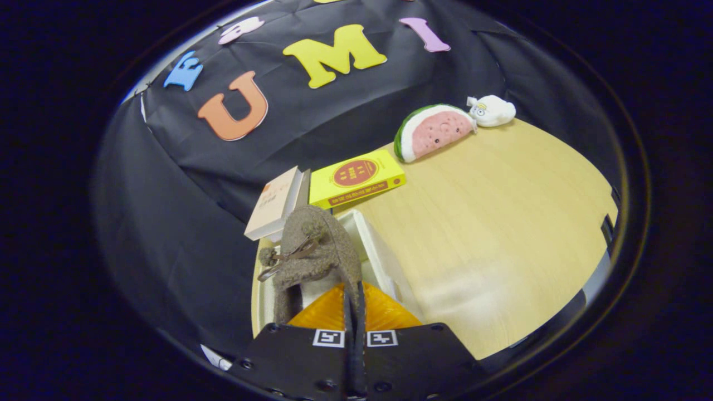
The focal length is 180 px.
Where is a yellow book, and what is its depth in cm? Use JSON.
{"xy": [356, 177], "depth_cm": 48.9}
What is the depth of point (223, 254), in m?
0.69
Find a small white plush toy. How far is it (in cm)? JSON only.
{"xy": [492, 110], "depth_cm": 41.4}
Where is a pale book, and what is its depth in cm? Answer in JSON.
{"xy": [276, 203], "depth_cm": 47.8}
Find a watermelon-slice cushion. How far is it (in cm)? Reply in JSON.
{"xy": [434, 132], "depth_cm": 46.1}
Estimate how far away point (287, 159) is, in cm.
73.9
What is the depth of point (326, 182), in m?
0.52
